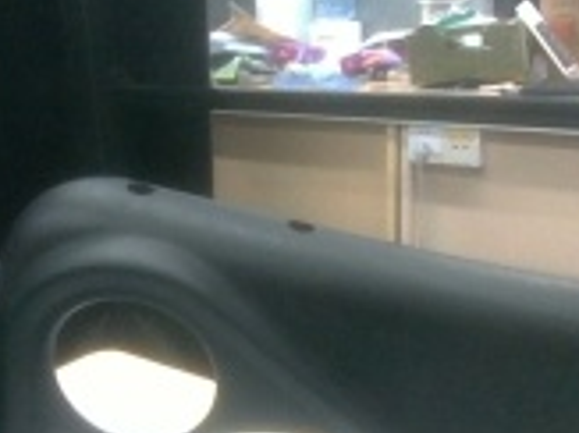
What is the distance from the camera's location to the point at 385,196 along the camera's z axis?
5.943 feet

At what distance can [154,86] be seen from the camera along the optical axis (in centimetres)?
150.3

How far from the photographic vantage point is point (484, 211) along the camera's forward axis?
1.696 m

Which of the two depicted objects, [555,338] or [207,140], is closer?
[555,338]

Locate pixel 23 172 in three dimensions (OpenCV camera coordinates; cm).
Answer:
(-53.8, -8.9, 153.6)

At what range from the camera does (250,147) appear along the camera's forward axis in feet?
6.528

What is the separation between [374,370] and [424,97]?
1264 millimetres

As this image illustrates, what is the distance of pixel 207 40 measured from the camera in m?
1.433

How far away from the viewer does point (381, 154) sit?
1787mm

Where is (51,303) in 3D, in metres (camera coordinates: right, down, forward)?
(-0.026, 0.010, 0.083)

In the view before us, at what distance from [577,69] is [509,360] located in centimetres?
183.7

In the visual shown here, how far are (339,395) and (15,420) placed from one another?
0.037 metres

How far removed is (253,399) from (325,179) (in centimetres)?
181.7

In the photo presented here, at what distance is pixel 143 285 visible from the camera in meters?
0.082

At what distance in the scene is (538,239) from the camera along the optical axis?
1650mm

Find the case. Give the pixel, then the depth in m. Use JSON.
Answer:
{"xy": [491, 409], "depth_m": 0.083}

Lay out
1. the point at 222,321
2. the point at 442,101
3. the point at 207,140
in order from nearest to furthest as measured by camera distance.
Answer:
the point at 222,321, the point at 442,101, the point at 207,140

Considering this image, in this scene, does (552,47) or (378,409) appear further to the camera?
(552,47)
